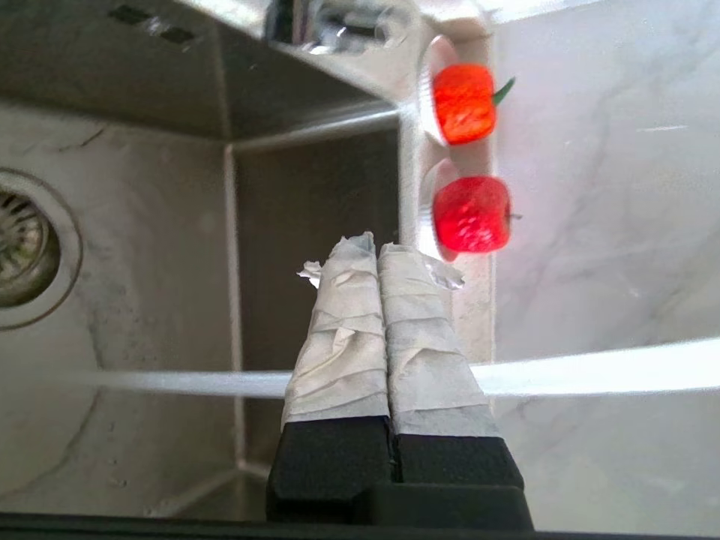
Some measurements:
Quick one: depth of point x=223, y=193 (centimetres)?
Point x=223, y=193 sits about 52.0 centimetres away.

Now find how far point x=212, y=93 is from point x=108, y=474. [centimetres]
That's roughly 31.8 centimetres.

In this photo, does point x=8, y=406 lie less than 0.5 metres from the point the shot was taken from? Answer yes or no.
Yes

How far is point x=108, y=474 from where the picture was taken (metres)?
That's 0.383 metres.

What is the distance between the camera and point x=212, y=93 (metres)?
Estimated at 0.367 metres.

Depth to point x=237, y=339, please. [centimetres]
Roughly 52.5 centimetres from the viewpoint.

